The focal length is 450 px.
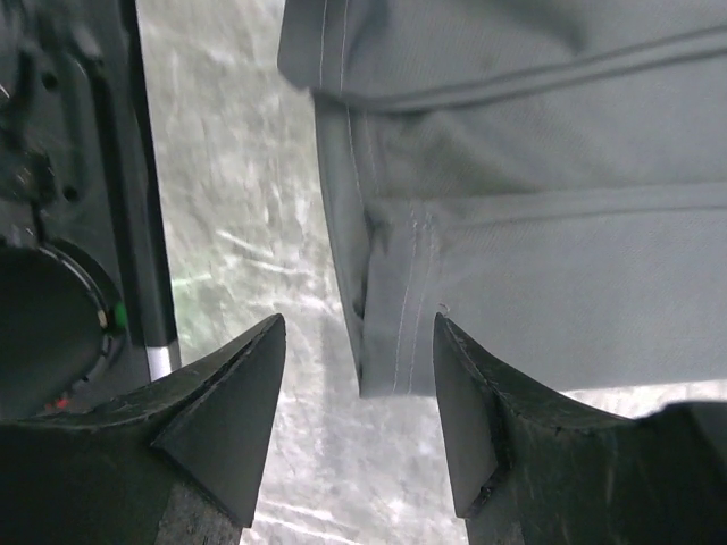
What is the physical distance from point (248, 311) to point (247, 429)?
0.092m

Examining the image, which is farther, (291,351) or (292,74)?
(291,351)

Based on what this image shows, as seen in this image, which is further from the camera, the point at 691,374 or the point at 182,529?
the point at 691,374

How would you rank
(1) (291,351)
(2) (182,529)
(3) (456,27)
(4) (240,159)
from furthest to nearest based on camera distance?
(1) (291,351) → (4) (240,159) → (3) (456,27) → (2) (182,529)

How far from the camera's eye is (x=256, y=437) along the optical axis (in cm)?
11.3

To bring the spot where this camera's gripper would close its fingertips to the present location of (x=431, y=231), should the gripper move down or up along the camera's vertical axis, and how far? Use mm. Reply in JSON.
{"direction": "up", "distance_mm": 34}

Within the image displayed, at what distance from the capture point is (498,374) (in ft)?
0.307

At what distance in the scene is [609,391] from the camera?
7.39 inches

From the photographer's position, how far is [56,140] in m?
0.169

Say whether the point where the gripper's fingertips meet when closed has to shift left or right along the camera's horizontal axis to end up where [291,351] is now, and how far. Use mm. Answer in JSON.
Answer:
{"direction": "left", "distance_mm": 30}

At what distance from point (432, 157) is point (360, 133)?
0.028 metres

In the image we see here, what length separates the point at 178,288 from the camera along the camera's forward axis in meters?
0.191

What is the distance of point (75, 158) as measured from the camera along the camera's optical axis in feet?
0.559

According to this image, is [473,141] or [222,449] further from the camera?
[473,141]

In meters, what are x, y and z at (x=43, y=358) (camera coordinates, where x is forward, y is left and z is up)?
(0.150, 0.112, -0.030)

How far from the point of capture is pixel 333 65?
0.158 metres

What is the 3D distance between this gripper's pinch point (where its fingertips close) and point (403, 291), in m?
0.039

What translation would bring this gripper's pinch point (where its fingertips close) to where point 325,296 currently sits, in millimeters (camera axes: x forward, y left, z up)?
(37, 14, 7)

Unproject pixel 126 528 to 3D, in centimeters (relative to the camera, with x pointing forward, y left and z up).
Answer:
(6.1, 3.4, -3.6)

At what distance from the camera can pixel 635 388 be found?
187mm

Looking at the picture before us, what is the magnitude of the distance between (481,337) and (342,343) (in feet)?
0.192

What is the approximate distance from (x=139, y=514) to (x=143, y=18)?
16.6 cm

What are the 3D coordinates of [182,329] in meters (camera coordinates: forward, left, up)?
(0.197, 0.084, -0.026)

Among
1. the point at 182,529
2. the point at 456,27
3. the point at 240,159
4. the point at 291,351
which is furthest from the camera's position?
the point at 291,351

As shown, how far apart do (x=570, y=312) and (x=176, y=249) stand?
0.536 feet

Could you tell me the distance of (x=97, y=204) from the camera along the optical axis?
17.6cm

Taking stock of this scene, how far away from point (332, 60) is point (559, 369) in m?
0.151
